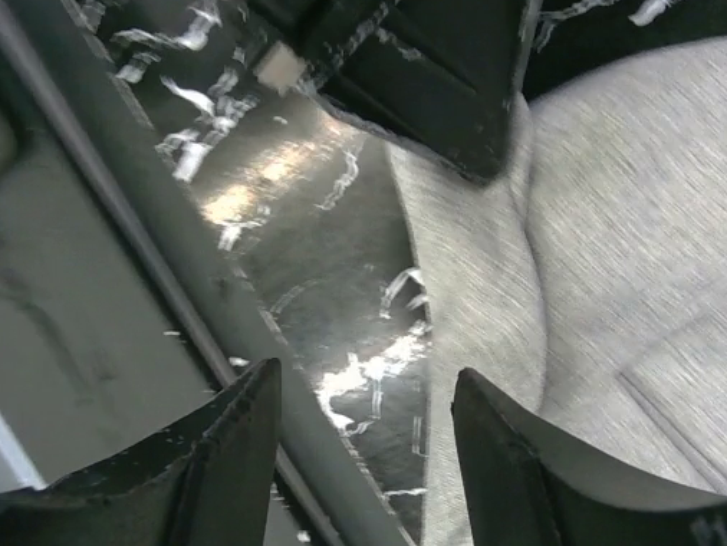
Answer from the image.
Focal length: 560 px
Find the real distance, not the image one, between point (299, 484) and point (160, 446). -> Best guess: 6.9 inches.
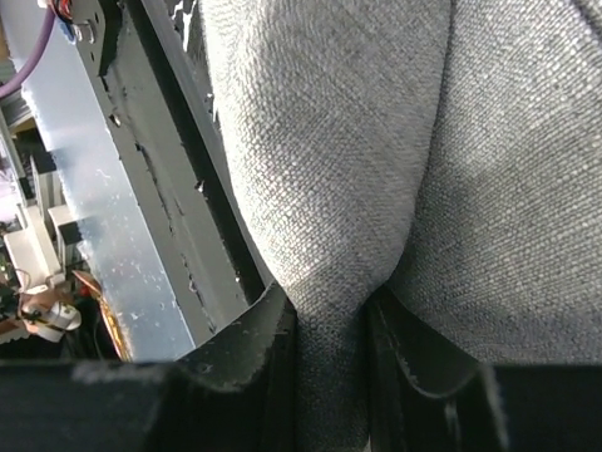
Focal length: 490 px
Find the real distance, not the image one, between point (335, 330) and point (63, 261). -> Best guess: 30.6 inches.
